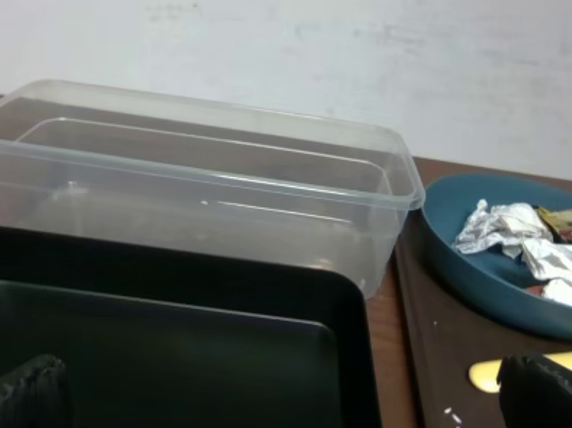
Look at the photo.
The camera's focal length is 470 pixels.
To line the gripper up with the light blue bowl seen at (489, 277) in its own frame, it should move 14.6 centimetres to the right and 11.6 centimetres down.
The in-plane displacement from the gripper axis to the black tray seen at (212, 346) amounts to 4.5 centimetres to the left and 14.1 centimetres down.
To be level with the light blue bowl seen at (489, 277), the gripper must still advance 20.7 centimetres.
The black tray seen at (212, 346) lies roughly 22.2 centimetres from the fingertips.
